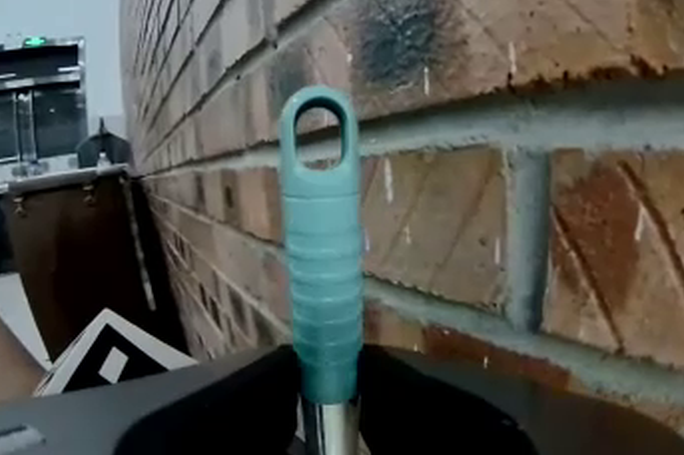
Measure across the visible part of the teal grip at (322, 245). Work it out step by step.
True size: about 2.4 cm
Endpoints: (286, 246), (362, 244)
Size in pixels = sqrt((362 - 286)^2 + (246 - 244)^2) = 76 px
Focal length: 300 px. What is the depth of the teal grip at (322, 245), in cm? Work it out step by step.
Distance = focal length * true size / size in pixels = 300 * 2.4 / 76 = 9.5 cm
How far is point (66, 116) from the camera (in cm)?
339.4
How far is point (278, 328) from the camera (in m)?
0.214
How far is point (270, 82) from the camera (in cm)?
16.3
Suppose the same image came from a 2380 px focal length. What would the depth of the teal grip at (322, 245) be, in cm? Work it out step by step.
Distance = focal length * true size / size in pixels = 2380 * 2.4 / 76 = 75.2 cm
